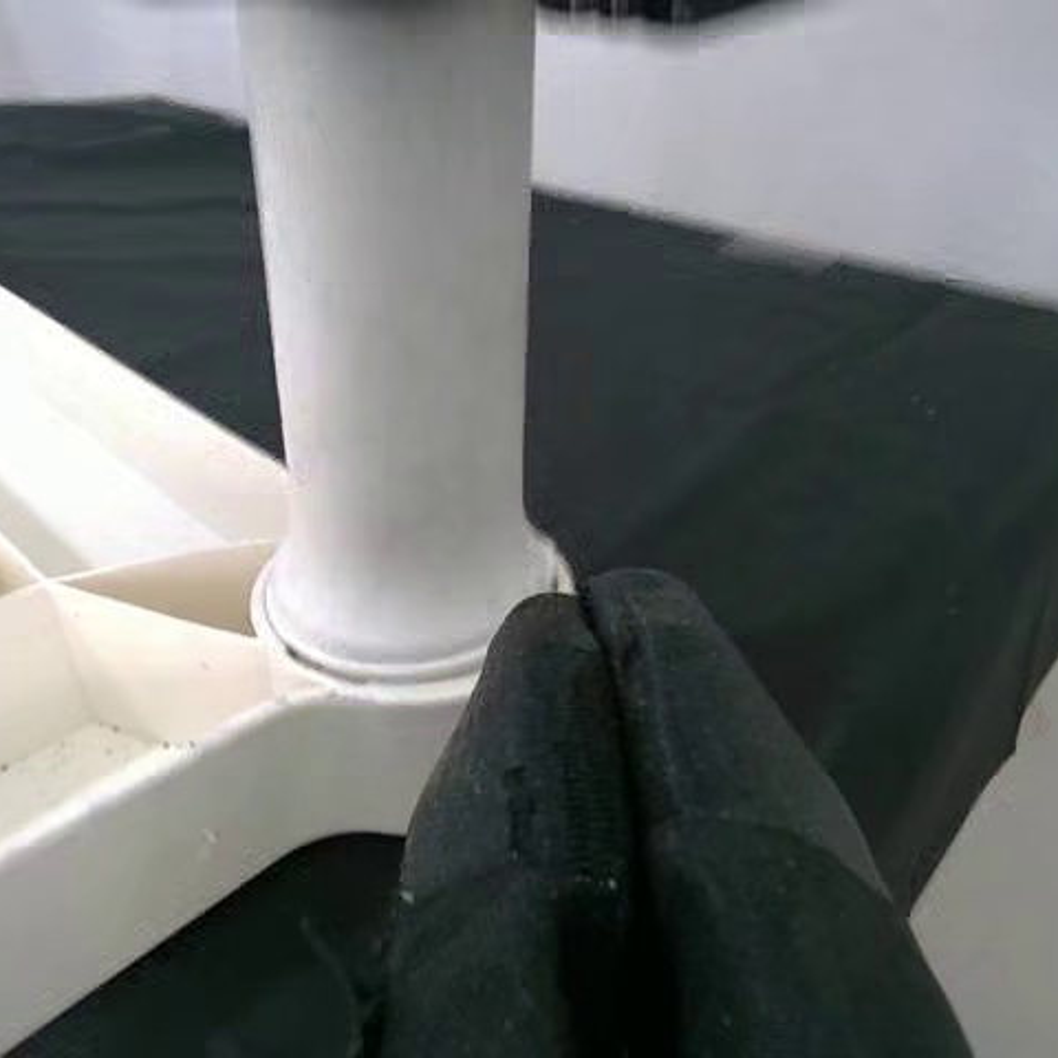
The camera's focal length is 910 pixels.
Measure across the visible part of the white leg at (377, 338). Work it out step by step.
True size ~ 4.1 cm
Endpoints: (277, 341), (526, 334)
Apparent size = sqrt((526 - 277)**2 + (341 - 334)**2) = 249 px
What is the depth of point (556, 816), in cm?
6.2
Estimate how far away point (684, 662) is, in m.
0.07
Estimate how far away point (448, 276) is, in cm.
13.6
